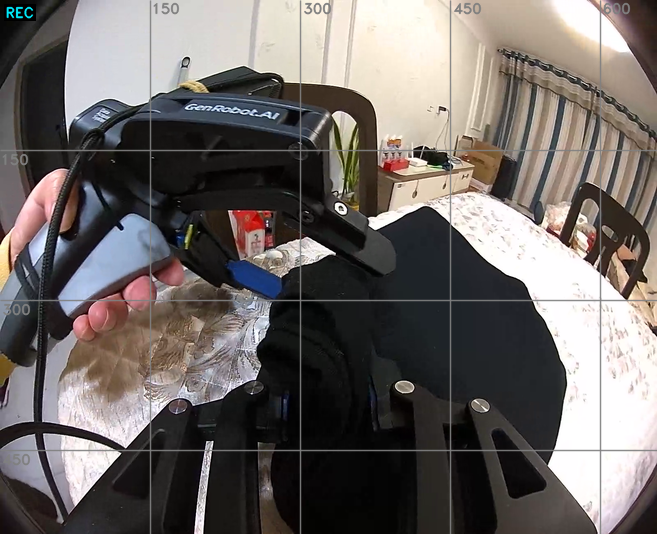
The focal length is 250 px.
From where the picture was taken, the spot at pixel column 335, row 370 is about 8 cm away.
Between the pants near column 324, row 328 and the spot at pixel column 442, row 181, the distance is 199 cm.
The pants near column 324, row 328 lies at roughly 8 cm from the camera.
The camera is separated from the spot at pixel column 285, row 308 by 9 cm.
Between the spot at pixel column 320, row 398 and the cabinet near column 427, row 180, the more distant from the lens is the cabinet near column 427, row 180.
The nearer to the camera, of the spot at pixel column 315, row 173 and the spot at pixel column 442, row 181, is the spot at pixel column 315, row 173.
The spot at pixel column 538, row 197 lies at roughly 258 cm from the camera.
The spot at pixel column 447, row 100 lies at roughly 184 cm from the camera.
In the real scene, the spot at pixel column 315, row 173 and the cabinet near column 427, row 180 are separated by 173 cm, point to point.
